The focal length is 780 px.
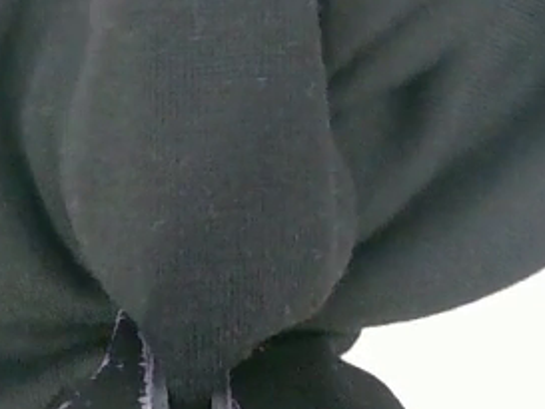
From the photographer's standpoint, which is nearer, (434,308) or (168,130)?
(168,130)

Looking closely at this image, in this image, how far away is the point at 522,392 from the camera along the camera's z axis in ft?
0.600

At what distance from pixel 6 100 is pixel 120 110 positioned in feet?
0.101

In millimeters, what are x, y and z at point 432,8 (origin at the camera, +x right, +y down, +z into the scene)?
(25, -31, 126)

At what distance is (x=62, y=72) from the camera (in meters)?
0.125

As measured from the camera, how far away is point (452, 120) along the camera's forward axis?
134mm

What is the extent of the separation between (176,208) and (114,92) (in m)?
0.019

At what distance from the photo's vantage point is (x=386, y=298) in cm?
13.9

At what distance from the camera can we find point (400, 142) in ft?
0.437

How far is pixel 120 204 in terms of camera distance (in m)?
0.112

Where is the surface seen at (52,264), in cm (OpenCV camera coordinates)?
(-3.7, 1.0, 12.9)

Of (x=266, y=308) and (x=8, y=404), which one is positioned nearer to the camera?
(x=266, y=308)

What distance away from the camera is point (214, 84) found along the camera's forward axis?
0.109 meters

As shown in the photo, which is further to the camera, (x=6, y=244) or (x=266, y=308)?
(x=6, y=244)

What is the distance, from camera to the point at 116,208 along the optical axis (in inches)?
4.43

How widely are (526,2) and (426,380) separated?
87 millimetres

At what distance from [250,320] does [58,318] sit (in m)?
0.041

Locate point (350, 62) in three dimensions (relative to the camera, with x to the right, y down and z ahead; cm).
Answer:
(1.2, -2.2, 12.6)

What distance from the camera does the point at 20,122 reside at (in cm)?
13.1

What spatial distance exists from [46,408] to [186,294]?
0.046 m
